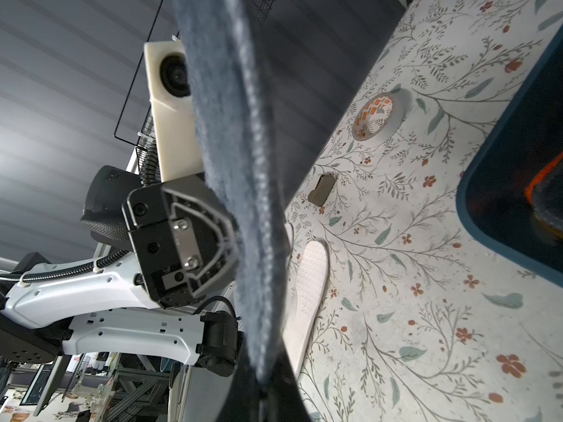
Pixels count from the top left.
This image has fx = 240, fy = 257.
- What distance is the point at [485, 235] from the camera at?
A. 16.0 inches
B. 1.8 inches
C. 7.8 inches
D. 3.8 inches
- C. 7.8 inches
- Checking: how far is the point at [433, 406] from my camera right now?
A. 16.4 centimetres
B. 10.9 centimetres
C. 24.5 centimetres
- C. 24.5 centimetres
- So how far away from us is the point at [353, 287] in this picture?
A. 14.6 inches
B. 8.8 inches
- A. 14.6 inches
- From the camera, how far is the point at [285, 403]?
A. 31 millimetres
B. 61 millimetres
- B. 61 millimetres
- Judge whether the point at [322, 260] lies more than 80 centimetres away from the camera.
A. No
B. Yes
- A. No
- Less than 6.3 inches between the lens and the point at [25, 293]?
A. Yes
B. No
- B. No
